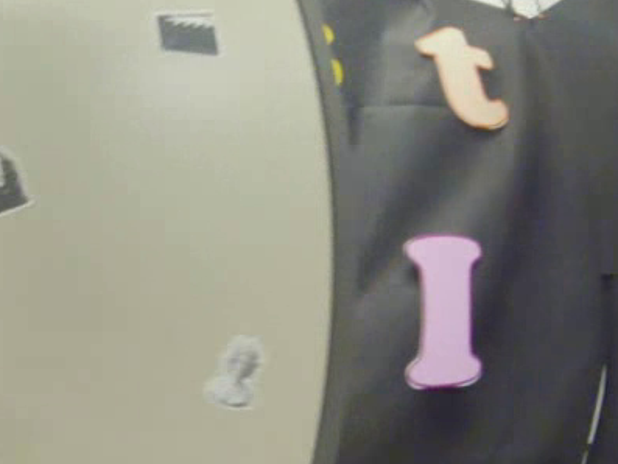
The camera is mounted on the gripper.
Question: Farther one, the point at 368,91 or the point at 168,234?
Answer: the point at 368,91

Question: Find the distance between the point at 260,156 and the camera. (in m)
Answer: roughly 0.280 m

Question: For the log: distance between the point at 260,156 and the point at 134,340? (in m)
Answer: roughly 0.134 m

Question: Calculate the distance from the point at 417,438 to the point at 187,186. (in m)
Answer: roughly 0.623 m

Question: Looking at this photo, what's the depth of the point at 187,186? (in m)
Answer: roughly 0.263 m

